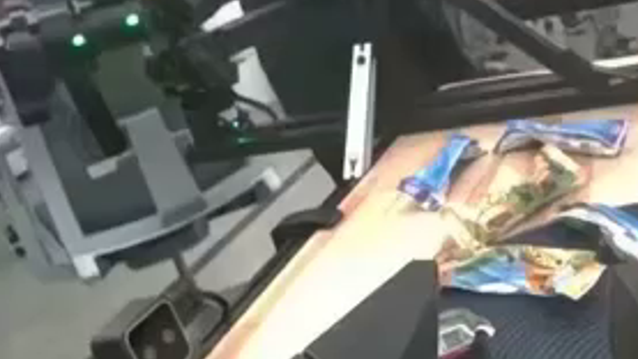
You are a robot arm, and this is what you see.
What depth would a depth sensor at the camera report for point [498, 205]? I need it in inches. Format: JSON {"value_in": 22.1}
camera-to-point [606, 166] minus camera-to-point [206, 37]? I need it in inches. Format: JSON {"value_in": -12.1}
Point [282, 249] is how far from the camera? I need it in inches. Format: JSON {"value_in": 25.2}
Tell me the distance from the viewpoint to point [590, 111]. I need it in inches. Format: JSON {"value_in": 28.5}
